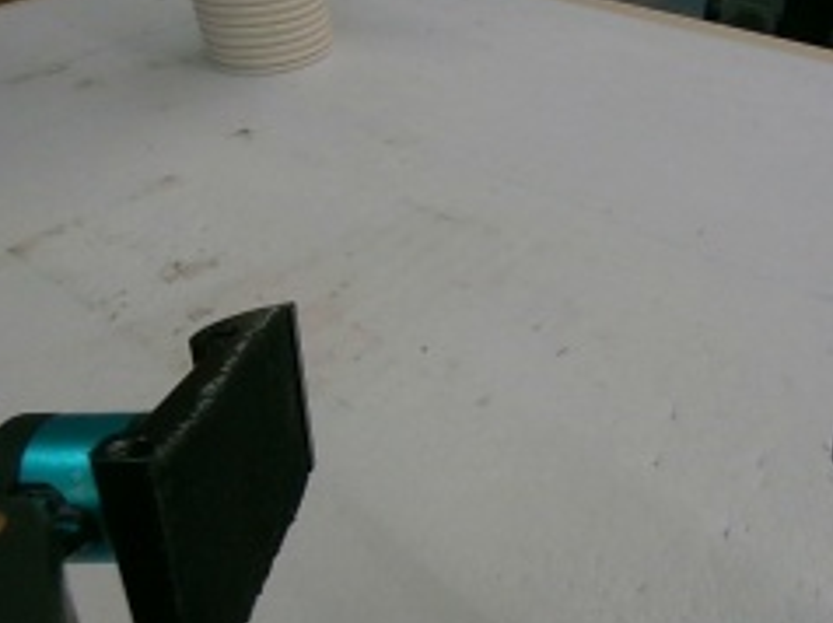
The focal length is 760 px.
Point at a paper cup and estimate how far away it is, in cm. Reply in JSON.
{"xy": [285, 29], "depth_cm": 41.0}
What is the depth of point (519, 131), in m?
0.357
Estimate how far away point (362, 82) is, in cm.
40.5
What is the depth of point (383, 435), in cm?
22.0
